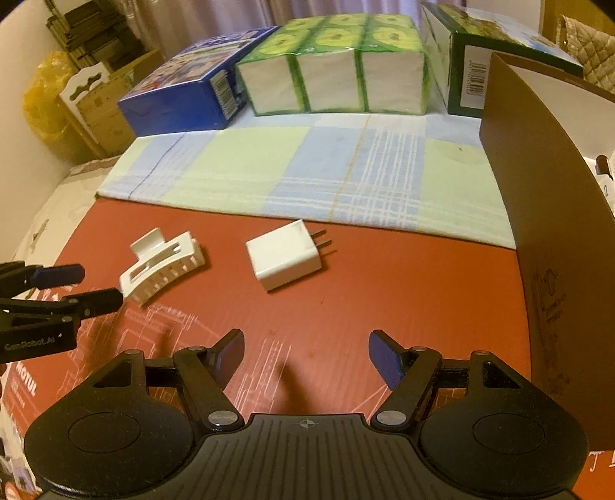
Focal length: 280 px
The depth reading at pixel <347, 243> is 0.245 m.
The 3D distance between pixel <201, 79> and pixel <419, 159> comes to 0.304 m.
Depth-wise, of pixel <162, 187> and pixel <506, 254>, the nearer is pixel <506, 254>.
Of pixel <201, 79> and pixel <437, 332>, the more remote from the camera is pixel <201, 79>.
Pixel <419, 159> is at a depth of 0.279 m.
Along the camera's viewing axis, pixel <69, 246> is 0.338 m out.
